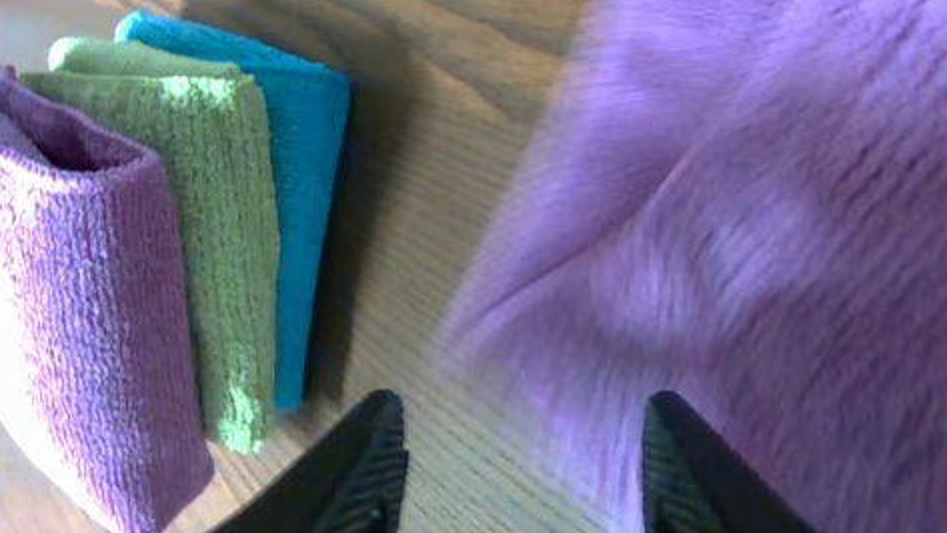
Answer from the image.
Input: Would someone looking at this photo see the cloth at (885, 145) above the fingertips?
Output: Yes.
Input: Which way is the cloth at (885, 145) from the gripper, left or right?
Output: The cloth at (885, 145)? right.
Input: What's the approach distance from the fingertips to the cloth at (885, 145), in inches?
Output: The cloth at (885, 145): 1.5in.
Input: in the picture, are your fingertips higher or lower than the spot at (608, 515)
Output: In the picture, the fingertips appear higher than the spot at (608, 515).
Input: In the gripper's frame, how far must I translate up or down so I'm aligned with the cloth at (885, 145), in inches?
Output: Shift 1.3in up.
